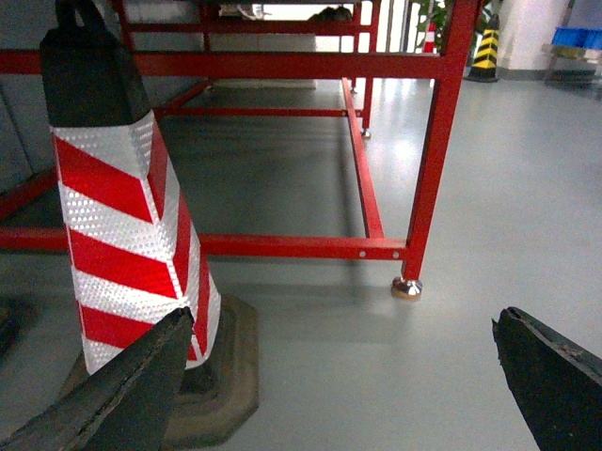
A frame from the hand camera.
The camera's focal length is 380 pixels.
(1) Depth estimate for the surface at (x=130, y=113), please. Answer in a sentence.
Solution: It's 48.5 centimetres away.
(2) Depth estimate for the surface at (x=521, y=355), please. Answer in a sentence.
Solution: It's 8.6 centimetres away.
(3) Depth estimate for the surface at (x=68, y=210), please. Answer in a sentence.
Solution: It's 51.4 centimetres away.
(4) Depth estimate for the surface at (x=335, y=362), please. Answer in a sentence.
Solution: It's 79.1 centimetres away.
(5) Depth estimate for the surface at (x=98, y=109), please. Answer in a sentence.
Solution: It's 46.8 centimetres away.
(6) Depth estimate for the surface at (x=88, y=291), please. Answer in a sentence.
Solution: It's 56.7 centimetres away.
